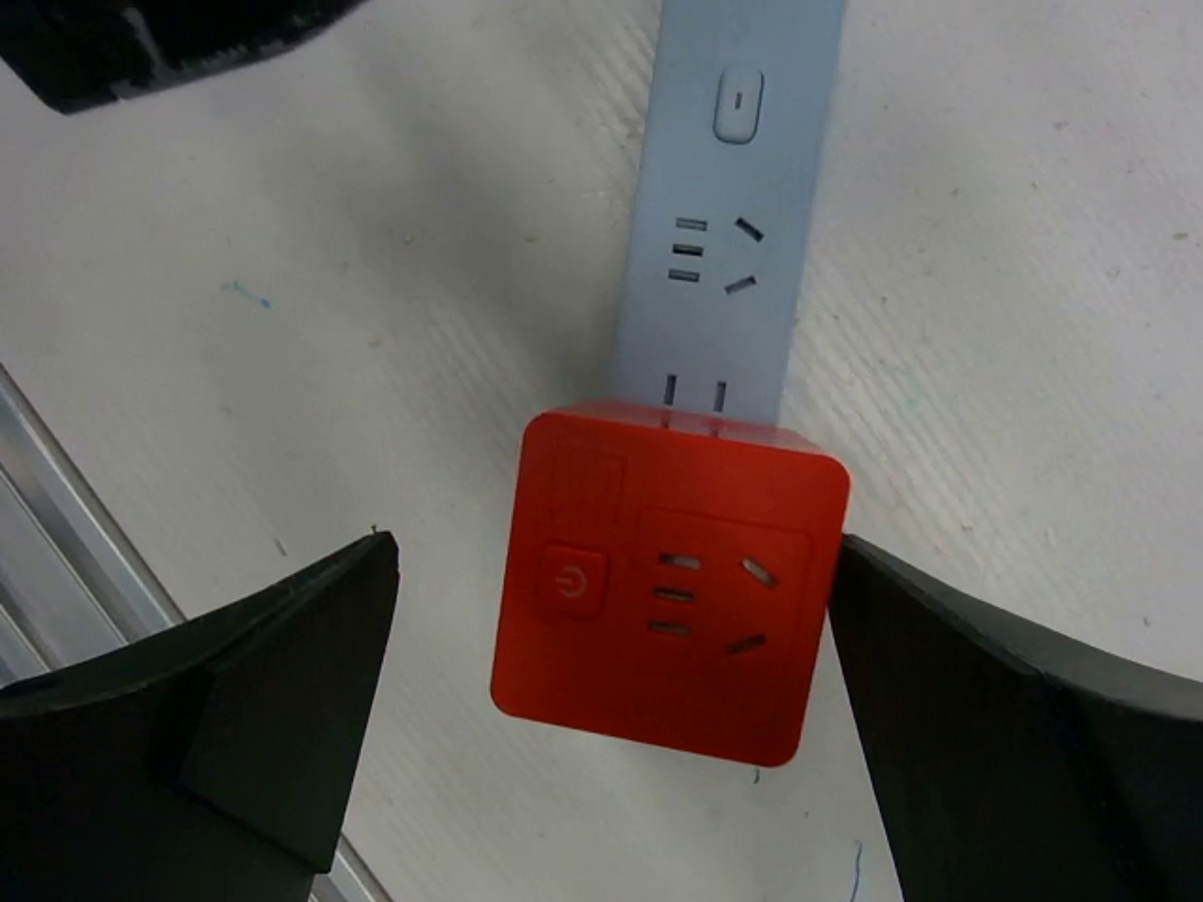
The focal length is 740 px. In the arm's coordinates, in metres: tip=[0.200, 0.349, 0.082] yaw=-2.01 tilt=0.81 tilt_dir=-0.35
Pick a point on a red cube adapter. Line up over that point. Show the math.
Red cube adapter: at (668, 583)
Spot straight below the gripper: (609, 551)
Offset right in the picture ≈ 0.012 m
Offset up in the picture ≈ -0.002 m
Picture right, in the arm's axes = (cos(yaw), sin(yaw)) = (cos(-2.01), sin(-2.01)) = (-0.425, -0.905)
Picture up, in the arm's axes = (-sin(yaw), cos(yaw)) = (0.905, -0.425)
Move = offset right * picture right + offset up * picture up = 0.012 * (-0.425, -0.905) + (-0.002) * (0.905, -0.425) = (-0.007, -0.010) m
New position = tip + move = (0.200, 0.349) + (-0.007, -0.010) = (0.193, 0.339) m
Length of the move = sqrt((-0.007)^2 + (-0.010)^2) = 0.012 m
Lined up already (within 0.02 m)? 0.012 < 0.02, so yes
